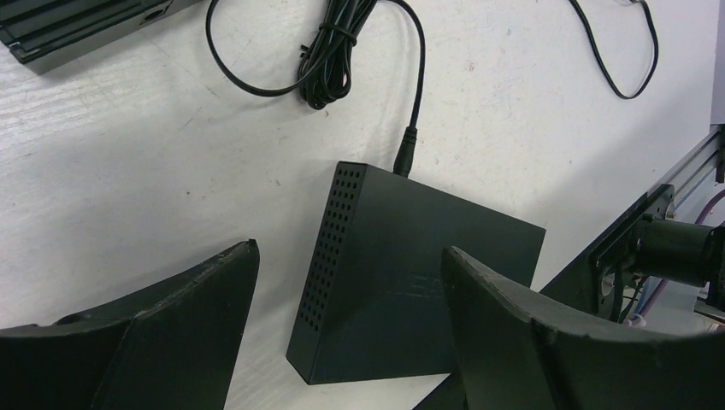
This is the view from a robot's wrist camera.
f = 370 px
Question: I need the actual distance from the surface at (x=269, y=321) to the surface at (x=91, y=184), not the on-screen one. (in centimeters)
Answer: Just about 9.1 cm.

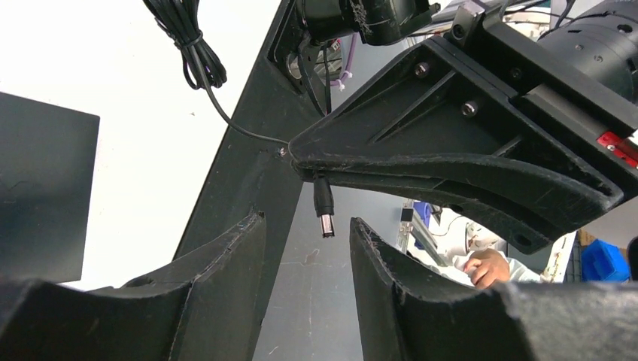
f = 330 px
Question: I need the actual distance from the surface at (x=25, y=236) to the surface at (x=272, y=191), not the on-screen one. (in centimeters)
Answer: Just about 22.5 cm.

